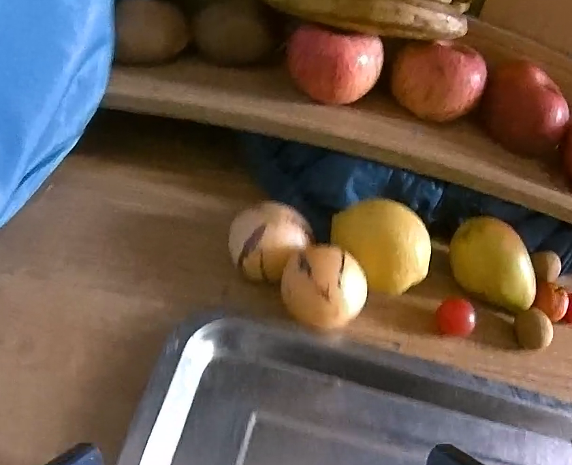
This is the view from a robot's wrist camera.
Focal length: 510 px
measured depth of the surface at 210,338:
262 mm
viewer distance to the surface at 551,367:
303 mm
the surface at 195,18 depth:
336 mm
